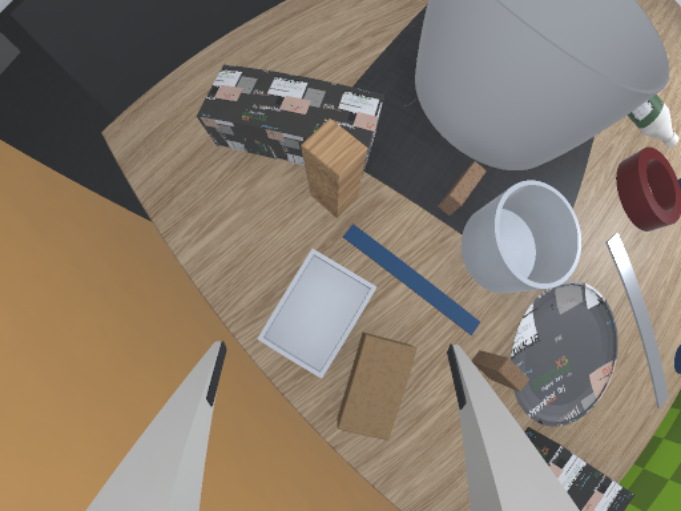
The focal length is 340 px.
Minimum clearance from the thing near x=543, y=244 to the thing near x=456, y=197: 0.8 in
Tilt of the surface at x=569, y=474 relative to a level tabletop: 0°
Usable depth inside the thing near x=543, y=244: 3.0 in
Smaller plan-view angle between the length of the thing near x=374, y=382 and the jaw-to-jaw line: 75°
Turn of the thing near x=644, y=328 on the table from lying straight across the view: 62°
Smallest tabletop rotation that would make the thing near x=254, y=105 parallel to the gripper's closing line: 15°
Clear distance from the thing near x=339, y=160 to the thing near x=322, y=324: 1.6 in
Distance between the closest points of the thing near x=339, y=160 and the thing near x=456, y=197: 3.4 in
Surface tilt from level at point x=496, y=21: 90°
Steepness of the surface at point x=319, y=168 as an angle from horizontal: 89°
